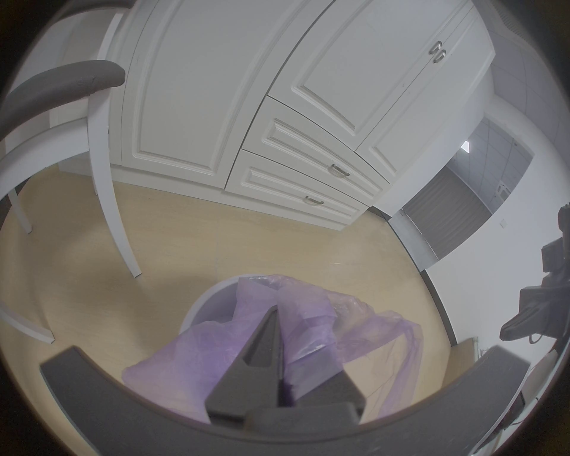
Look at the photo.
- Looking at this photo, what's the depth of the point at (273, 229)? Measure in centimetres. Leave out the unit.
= 69.9
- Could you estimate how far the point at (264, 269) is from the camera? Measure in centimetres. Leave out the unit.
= 53.7
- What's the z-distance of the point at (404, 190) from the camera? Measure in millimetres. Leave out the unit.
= 1707
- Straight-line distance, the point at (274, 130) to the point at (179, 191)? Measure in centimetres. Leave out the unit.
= 42.7
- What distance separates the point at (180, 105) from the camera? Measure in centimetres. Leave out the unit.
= 29.9
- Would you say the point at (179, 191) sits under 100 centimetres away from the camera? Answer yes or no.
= Yes
